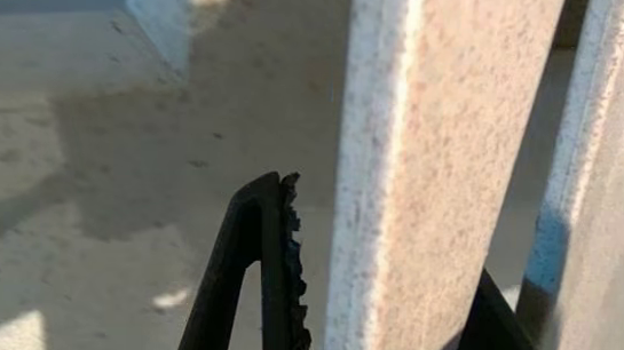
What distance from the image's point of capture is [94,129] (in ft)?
0.618

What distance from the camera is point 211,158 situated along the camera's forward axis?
21.0 centimetres

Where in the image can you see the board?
(444, 95)

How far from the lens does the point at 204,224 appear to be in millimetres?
223

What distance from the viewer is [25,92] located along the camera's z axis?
175 millimetres

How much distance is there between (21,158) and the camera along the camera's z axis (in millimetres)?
183
